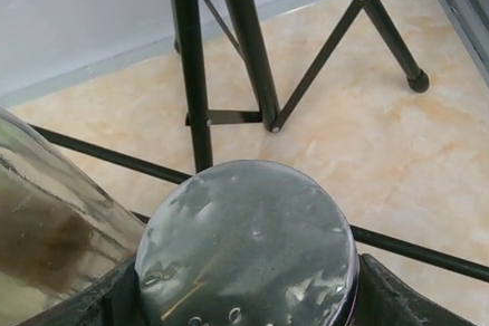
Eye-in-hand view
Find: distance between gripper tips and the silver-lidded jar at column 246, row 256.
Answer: 2.8 cm
